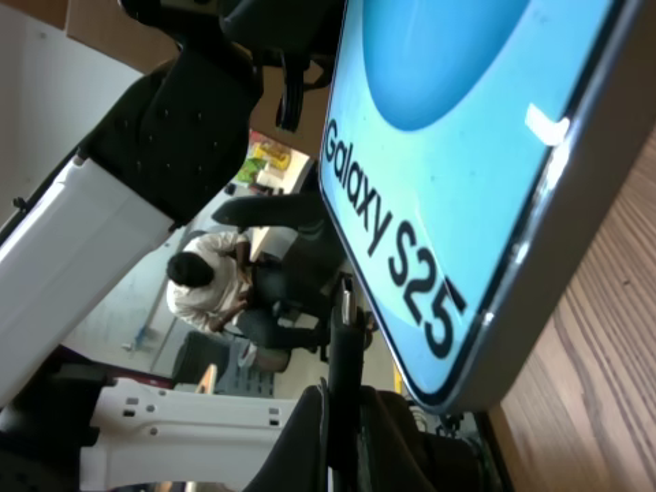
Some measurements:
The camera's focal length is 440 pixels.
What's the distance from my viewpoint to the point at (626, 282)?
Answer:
Approximately 36.3 centimeters.
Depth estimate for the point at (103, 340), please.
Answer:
Approximately 331.5 centimeters.
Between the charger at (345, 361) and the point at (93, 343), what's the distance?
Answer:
Approximately 372.8 centimeters.
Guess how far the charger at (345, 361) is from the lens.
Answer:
Approximately 8.7 centimeters.
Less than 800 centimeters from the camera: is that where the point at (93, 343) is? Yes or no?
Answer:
Yes.
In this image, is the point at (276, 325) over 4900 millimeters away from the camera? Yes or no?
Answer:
No.
